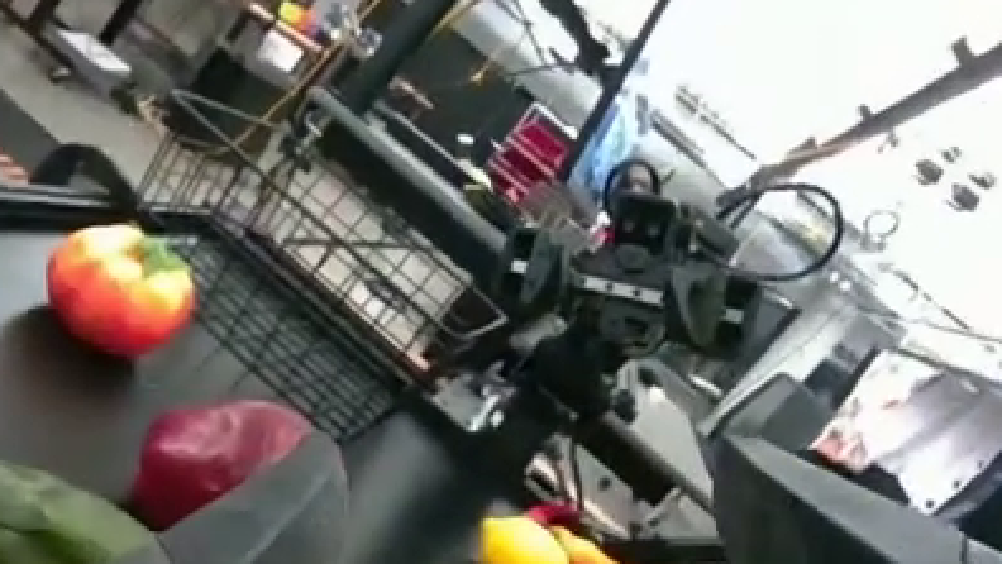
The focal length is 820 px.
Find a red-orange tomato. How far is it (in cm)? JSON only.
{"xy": [117, 276], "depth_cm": 45.4}
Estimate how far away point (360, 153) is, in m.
1.170
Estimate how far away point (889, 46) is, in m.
3.123
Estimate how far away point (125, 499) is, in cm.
38.1
